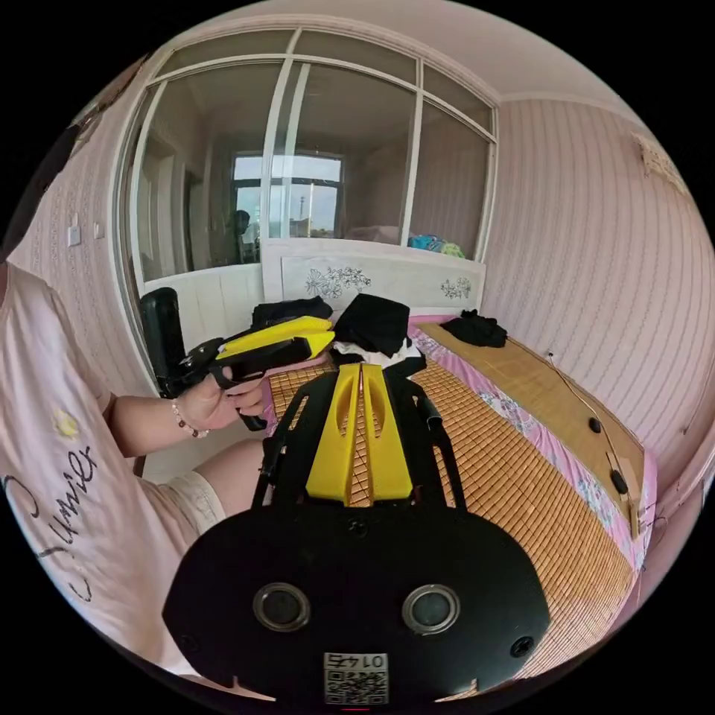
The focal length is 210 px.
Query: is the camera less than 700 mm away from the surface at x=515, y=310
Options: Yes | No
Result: No
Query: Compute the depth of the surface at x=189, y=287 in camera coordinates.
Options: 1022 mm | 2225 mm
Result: 1022 mm
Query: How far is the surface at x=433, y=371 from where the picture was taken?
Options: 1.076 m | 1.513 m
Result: 1.076 m
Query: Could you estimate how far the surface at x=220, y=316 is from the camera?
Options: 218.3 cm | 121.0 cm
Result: 121.0 cm
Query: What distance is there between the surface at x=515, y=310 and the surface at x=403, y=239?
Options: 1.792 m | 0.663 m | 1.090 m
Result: 1.090 m
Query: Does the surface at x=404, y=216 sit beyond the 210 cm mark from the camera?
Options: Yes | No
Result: No
